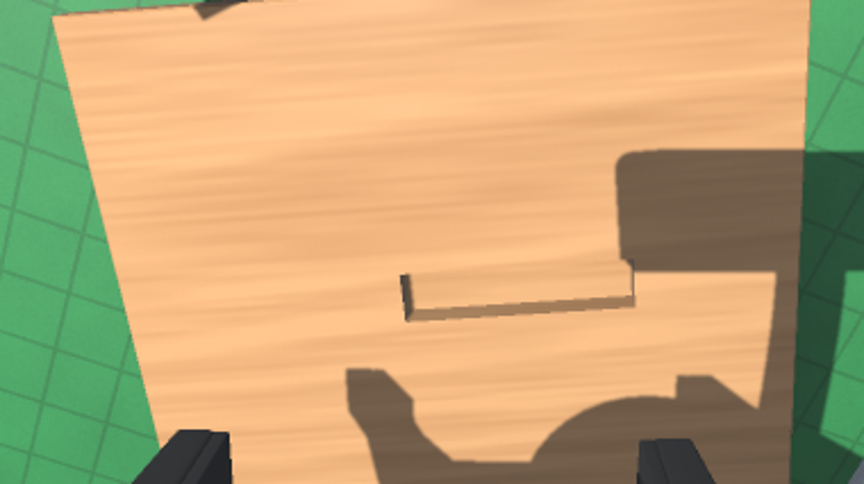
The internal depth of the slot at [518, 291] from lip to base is 7 millimeters.
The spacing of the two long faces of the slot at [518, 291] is 13 millimeters.
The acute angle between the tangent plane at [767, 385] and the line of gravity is 90 degrees.
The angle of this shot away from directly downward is 22 degrees.
